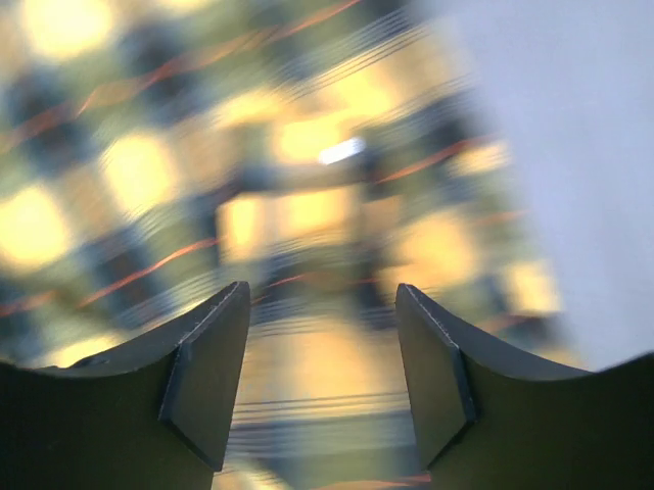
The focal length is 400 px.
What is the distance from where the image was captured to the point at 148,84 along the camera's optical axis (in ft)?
0.981

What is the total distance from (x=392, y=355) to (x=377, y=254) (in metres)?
0.079

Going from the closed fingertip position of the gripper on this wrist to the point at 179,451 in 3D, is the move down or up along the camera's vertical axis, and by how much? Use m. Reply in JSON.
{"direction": "down", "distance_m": 0.024}

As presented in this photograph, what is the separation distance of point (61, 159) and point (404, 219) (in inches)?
10.32

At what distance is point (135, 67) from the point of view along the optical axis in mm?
299

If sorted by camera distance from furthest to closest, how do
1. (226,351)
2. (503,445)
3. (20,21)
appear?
(20,21) → (226,351) → (503,445)

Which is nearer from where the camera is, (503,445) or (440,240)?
(503,445)

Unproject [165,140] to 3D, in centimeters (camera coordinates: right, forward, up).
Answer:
(-12.3, 30.0, 7.8)

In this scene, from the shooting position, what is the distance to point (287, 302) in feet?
0.994

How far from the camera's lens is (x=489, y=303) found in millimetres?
310

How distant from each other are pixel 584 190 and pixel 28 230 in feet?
1.439

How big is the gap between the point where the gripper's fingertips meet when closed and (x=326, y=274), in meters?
0.153

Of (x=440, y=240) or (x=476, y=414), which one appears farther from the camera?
(x=440, y=240)

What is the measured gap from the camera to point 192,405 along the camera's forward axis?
3.47 inches

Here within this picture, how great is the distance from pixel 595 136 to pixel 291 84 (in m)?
0.251

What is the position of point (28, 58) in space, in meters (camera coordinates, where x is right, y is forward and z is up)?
(-0.223, 0.295, 0.138)

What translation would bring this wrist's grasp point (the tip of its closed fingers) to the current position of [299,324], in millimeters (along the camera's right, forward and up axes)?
(-19, 155, -42)

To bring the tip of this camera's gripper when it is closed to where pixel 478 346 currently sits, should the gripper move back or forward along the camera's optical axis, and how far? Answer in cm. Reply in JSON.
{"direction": "back", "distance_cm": 6.2}

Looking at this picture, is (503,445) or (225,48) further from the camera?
(225,48)

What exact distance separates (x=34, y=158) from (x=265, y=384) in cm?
24.2

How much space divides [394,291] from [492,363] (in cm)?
22.3

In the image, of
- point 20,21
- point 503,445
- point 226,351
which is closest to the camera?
point 503,445

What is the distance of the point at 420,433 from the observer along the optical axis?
11.0cm

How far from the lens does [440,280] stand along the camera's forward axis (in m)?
0.307

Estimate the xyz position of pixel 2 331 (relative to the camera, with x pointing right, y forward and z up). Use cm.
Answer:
(-21.8, 26.5, -5.8)

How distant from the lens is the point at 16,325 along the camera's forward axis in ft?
0.882

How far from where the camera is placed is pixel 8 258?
0.972ft
